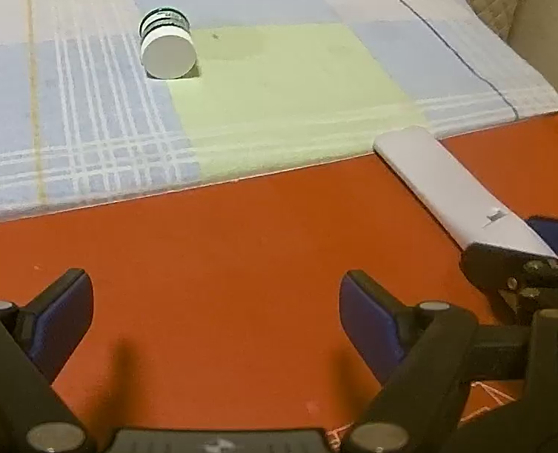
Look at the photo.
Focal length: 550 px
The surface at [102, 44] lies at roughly 12.5 inches from the camera.
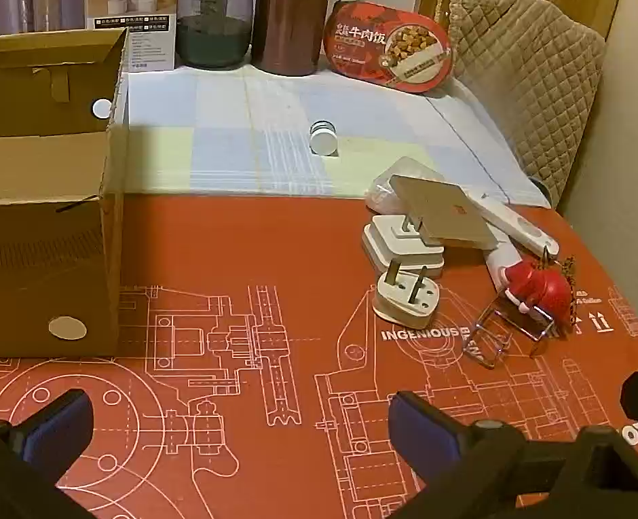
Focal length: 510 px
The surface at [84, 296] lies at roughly 10.9 inches from the camera.
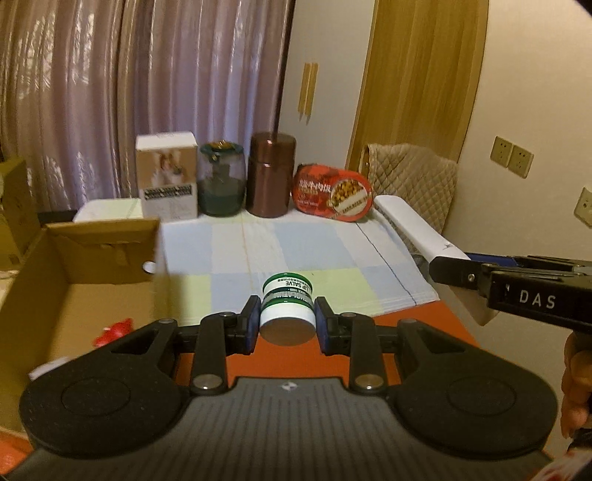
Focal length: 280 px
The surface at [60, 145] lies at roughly 44.0 inches from the camera.
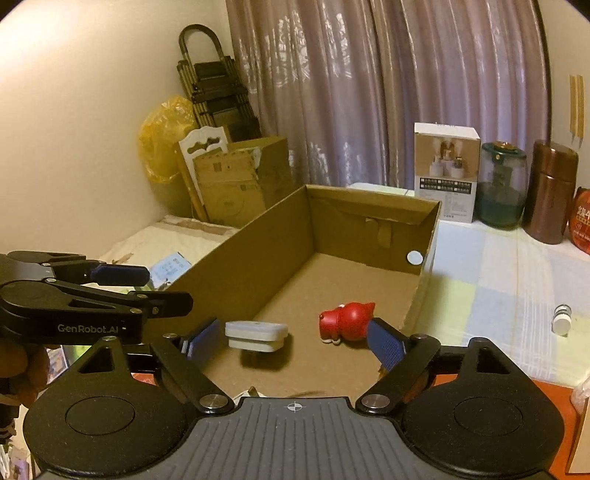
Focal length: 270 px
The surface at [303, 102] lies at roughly 59.1 inches from the camera.
